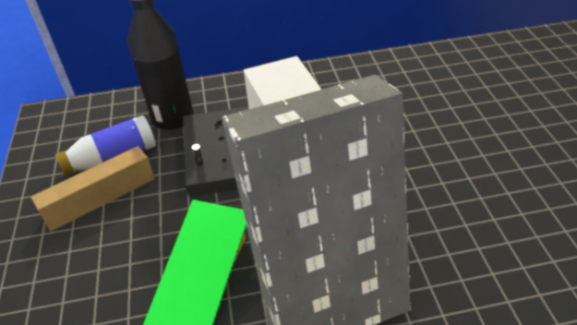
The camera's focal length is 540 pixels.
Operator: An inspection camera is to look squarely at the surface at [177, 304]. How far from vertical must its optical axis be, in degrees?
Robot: 17
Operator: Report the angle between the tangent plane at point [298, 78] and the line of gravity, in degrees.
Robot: 90
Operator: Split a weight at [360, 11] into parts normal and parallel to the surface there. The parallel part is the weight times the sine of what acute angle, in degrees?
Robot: 90
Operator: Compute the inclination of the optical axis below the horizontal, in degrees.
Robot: 43
